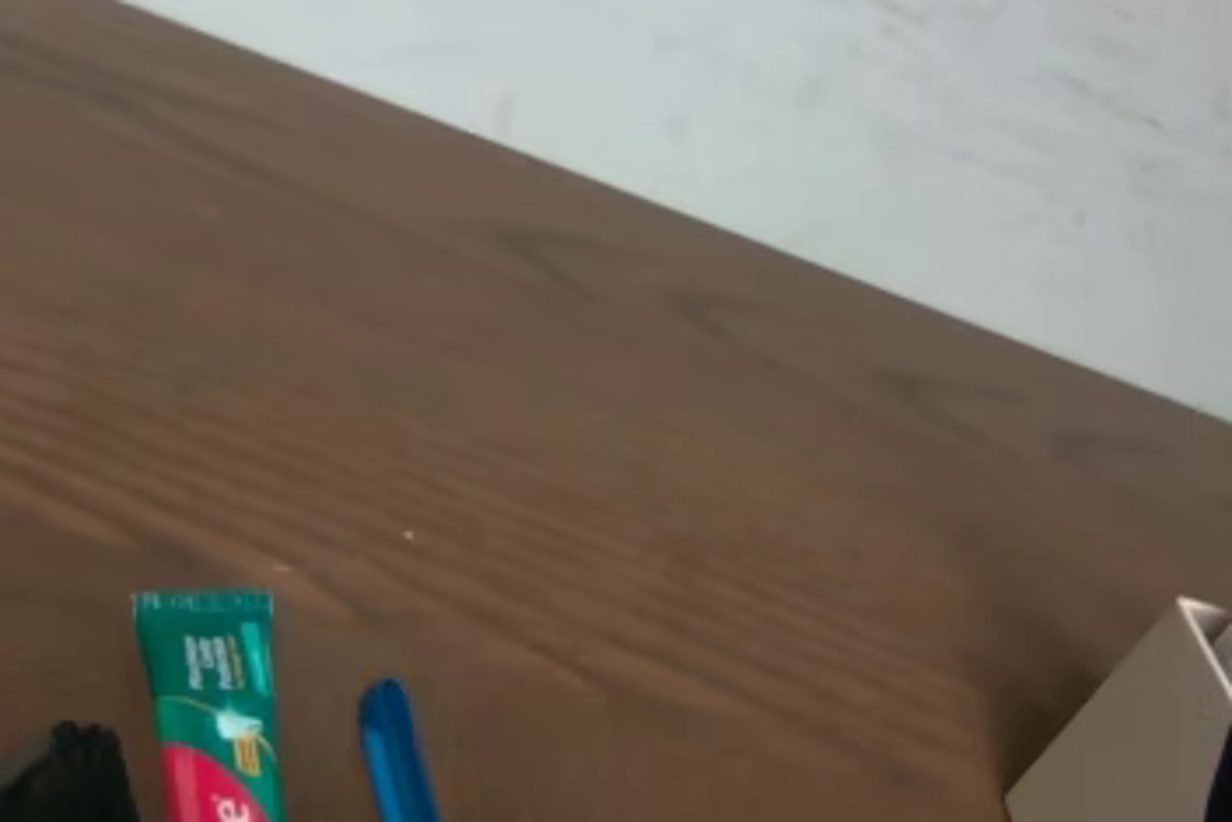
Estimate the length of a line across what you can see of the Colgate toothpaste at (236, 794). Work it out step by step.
Actual size ≈ 2.2 cm
Edge pixels: (168, 799), (279, 791)
Apparent size = sqrt((279 - 168)^2 + (799 - 791)^2) = 111 px
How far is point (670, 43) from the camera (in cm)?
56.7
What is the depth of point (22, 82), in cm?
47.0
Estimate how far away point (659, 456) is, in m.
0.429
